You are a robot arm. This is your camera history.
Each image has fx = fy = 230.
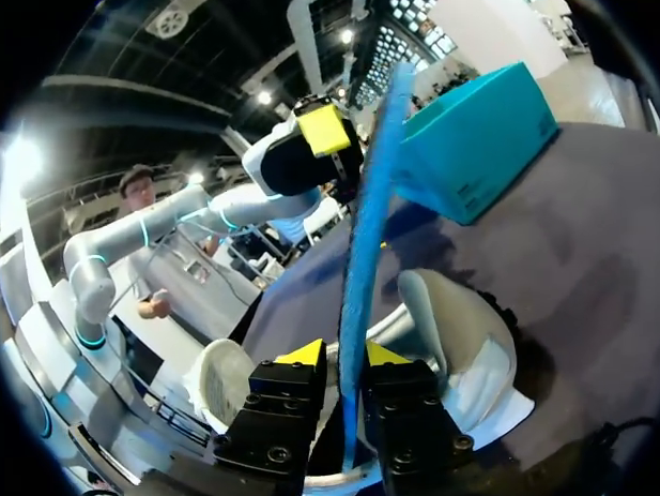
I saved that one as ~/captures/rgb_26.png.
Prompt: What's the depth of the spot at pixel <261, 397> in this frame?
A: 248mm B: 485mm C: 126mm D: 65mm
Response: D

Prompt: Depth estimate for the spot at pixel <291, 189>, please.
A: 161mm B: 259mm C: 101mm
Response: B

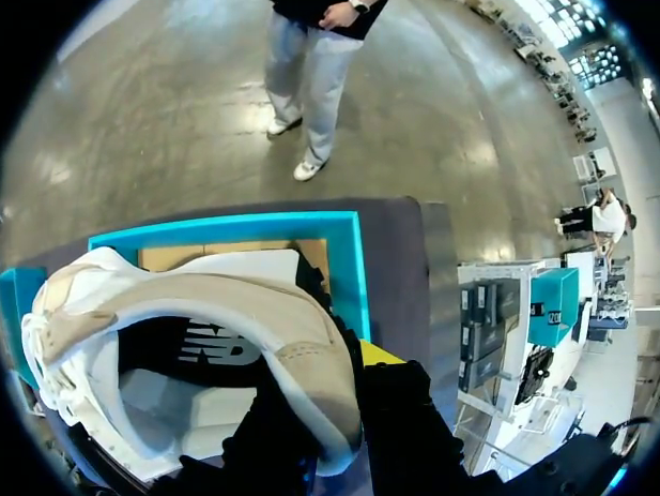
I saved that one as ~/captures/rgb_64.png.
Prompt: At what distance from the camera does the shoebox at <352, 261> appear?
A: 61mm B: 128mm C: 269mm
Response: C

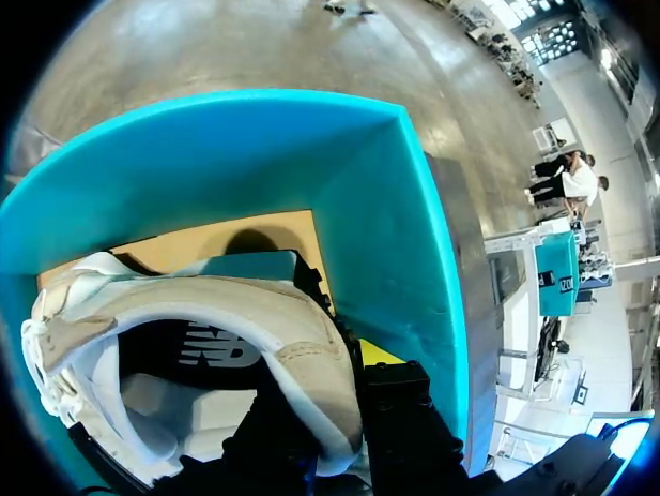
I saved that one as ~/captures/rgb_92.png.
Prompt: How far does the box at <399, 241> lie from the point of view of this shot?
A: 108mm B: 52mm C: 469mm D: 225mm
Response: A

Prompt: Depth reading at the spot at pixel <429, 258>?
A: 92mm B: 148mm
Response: A

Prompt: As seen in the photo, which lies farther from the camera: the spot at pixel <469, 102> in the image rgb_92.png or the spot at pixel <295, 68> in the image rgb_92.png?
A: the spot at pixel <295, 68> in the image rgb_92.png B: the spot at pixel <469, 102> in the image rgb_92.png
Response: B

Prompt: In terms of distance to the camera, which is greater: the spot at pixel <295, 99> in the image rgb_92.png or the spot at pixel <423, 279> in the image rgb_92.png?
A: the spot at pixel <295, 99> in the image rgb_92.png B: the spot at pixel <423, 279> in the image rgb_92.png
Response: B

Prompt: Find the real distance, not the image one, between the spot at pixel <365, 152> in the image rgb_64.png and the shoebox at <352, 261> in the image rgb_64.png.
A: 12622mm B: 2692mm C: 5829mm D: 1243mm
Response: D

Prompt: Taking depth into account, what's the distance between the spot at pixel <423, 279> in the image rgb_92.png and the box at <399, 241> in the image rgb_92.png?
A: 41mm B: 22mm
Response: B

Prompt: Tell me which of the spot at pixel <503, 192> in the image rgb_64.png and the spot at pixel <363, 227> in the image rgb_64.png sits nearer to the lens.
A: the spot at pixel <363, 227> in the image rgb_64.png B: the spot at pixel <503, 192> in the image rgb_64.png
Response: A

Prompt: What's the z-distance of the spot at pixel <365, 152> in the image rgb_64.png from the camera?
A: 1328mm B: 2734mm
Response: A

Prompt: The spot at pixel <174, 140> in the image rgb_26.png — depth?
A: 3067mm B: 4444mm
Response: B

